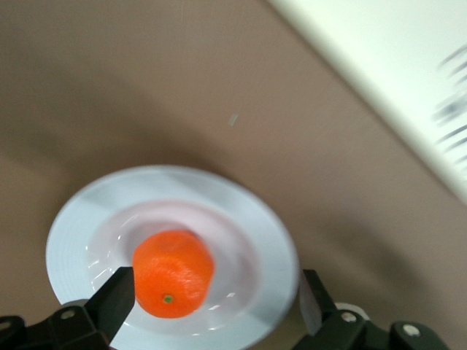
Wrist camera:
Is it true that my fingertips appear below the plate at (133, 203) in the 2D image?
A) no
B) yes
B) yes
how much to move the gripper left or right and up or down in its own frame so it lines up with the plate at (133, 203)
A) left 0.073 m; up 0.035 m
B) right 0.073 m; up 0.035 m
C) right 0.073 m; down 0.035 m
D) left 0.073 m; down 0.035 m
A) left 0.073 m; up 0.035 m
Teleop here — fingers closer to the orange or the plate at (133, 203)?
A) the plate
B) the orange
B) the orange
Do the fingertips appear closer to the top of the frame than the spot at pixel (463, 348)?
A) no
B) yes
B) yes
